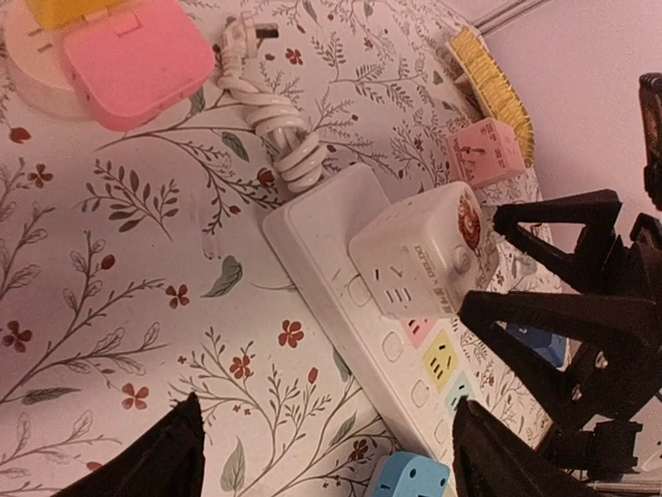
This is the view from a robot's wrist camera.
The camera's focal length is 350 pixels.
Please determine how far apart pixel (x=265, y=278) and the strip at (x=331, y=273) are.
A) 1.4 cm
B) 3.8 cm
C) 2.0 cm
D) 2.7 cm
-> B) 3.8 cm
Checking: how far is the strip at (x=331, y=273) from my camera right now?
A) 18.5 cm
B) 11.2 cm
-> A) 18.5 cm
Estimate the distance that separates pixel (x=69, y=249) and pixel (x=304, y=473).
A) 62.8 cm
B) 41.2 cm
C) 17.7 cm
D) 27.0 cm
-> C) 17.7 cm
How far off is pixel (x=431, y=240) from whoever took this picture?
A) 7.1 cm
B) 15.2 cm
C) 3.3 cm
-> B) 15.2 cm
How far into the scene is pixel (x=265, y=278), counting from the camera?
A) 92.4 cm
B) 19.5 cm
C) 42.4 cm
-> B) 19.5 cm
